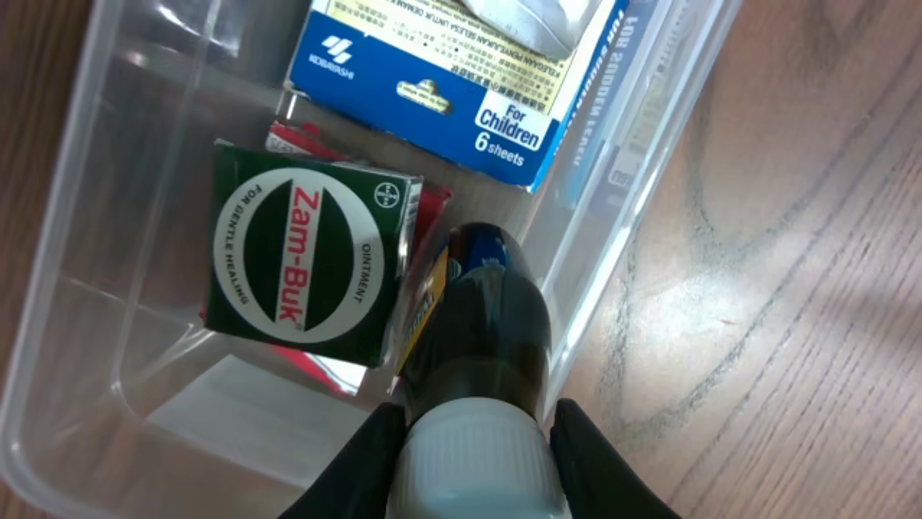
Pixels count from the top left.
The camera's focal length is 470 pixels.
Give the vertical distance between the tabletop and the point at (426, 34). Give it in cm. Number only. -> 3.5
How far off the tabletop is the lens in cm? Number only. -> 21.0
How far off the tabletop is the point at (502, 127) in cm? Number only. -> 3.4
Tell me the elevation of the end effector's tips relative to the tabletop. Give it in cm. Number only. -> 12.3
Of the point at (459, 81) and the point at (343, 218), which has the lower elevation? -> point at (459, 81)
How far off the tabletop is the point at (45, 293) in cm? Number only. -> 0.0
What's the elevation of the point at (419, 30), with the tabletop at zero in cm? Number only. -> 3.5
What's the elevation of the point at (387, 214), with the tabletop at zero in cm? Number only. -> 7.0
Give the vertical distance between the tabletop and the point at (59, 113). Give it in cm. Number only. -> 0.0
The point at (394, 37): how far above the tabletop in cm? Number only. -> 3.5
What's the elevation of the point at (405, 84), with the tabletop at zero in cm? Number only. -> 3.4
